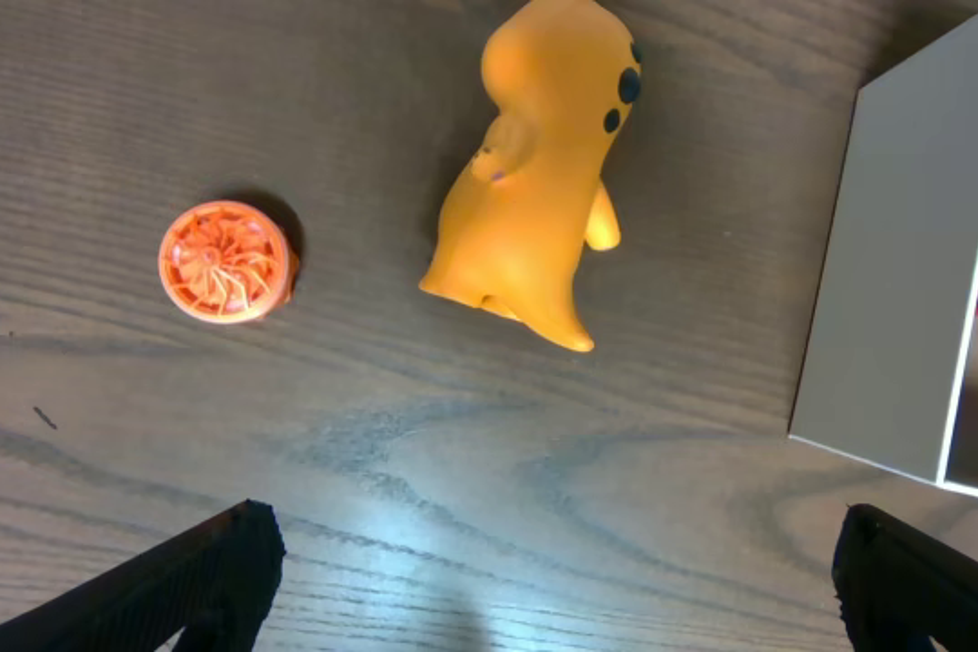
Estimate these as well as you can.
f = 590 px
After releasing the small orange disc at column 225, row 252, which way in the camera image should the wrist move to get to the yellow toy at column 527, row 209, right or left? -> right
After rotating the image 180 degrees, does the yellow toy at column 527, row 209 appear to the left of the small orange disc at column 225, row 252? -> yes
